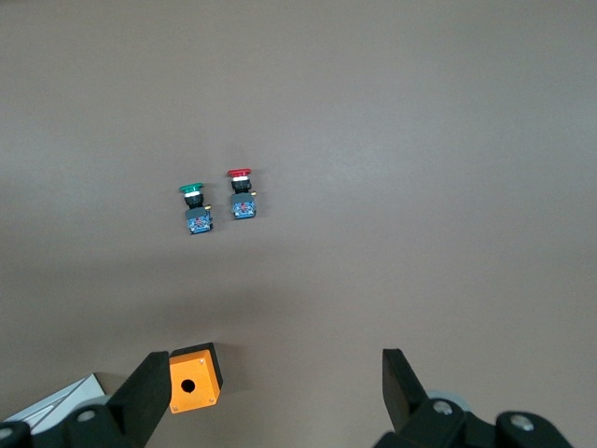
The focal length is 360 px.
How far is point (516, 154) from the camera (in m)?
0.601
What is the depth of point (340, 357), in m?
0.629
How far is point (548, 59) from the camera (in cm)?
58.8
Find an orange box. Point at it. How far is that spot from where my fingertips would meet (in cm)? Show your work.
Where the fingertips would meet: pixel (276, 357), depth ≈ 16.4 cm
Orange box: pixel (191, 377), depth ≈ 56.4 cm
Forward = object depth - fingertip depth = 56.4 - 16.4 = 40.0 cm
Right of the fingertips ≈ -16.1 cm
Down from the fingertips ≈ 17.9 cm
Total distance = sqrt(forward^2 + right^2 + down^2) = sqrt(40.0^2 + (-16.1)^2 + 17.9^2) = 46.7 cm
